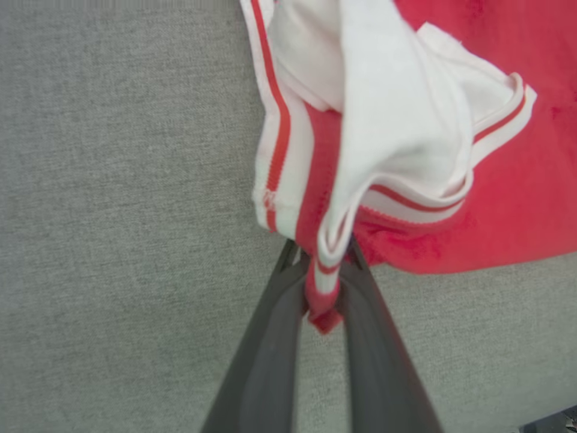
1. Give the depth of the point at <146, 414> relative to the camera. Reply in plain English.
Close to 144 millimeters.
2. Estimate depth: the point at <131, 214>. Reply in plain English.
I'd estimate 134 millimeters.
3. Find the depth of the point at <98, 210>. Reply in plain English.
The depth is 134 millimeters.
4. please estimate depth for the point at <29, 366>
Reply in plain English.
Looks like 138 millimeters.
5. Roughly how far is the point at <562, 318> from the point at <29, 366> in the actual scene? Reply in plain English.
approx 280 millimeters
